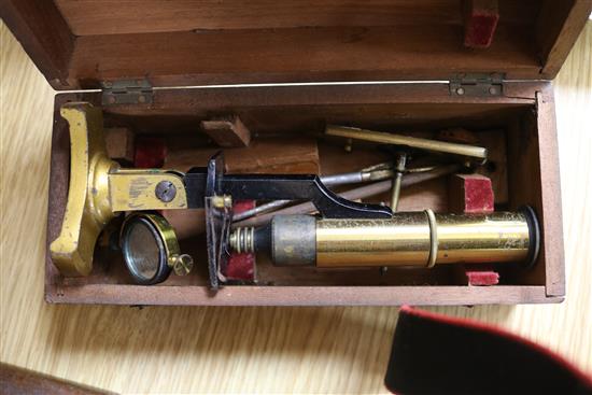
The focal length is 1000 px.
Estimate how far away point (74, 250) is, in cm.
40.9
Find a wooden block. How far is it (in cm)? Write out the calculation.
Position in the image: (255, 157)
Edge pixels: (165, 160), (318, 155)
Size in pixels = √((318 - 165)² + (160 - 155)²) = 153 px
Physical size ≈ 7.0 cm
Depth = focal length × physical size / size in pixels = 1000 × 7.0 / 153 = 45.8 cm
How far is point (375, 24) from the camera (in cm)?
42.5
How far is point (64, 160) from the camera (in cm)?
42.7
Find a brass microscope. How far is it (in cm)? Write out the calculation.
Position in the image: (283, 233)
Edge pixels: (68, 202), (537, 233)
Size in pixels = √((537 - 68)² + (233 - 202)²) = 470 px
Physical size ≈ 19.8 cm
Depth = focal length × physical size / size in pixels = 1000 × 19.8 / 470 = 42.1 cm
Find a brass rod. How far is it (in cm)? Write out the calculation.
Position in the image: (409, 142)
Edge pixels: (325, 129), (487, 155)
Size in pixels = √((487 - 325)² + (155 - 129)²) = 164 px
Physical size ≈ 7.3 cm
Depth = focal length × physical size / size in pixels = 1000 × 7.3 / 164 = 44.5 cm
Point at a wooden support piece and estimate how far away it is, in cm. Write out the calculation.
Position in the image: (227, 131)
Edge pixels: (200, 124), (250, 138)
Size in pixels = √((250 - 200)² + (138 - 124)²) = 52 px
Physical size ≈ 2.3 cm
Depth = focal length × physical size / size in pixels = 1000 × 2.3 / 52 = 44.2 cm
